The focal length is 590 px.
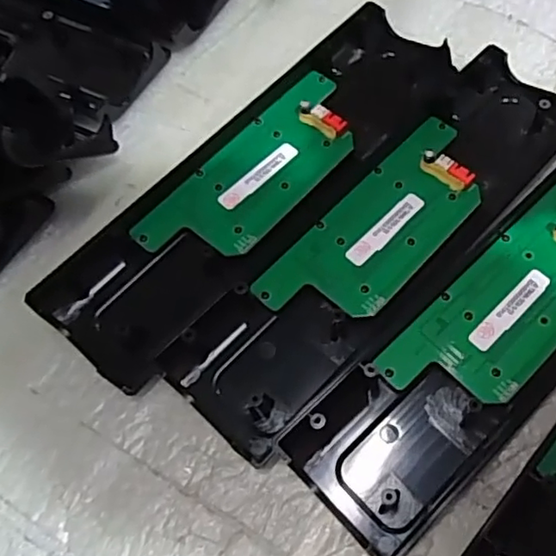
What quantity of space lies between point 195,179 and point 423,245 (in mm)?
124

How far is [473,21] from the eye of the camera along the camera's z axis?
0.351 m

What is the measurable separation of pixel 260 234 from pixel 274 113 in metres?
0.077

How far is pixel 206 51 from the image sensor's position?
1.227 feet

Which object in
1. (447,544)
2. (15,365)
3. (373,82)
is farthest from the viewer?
(373,82)

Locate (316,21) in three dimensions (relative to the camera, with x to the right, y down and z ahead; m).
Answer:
(0.026, -0.160, 0.372)

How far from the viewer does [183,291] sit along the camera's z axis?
29.2 centimetres

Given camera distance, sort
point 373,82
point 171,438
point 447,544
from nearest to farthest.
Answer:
point 447,544, point 171,438, point 373,82

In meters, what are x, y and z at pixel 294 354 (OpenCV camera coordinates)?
(0.009, 0.035, 0.276)

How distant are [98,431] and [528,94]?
28.2 centimetres

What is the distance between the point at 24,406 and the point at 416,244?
0.196 m

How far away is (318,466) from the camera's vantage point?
0.248m

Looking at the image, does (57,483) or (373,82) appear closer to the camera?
(57,483)

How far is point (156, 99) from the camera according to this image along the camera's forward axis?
362 millimetres

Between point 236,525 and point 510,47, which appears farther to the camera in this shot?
point 510,47

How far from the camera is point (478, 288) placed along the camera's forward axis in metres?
0.265

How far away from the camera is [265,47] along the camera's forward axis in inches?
14.53

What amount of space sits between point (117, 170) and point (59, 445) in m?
0.147

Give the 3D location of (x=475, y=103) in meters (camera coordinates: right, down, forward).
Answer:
(0.113, -0.099, 0.322)

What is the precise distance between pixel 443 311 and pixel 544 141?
120 mm

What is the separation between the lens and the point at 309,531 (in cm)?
24.3

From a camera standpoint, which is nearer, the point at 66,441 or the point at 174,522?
the point at 174,522

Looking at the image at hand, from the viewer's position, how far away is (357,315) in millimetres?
270
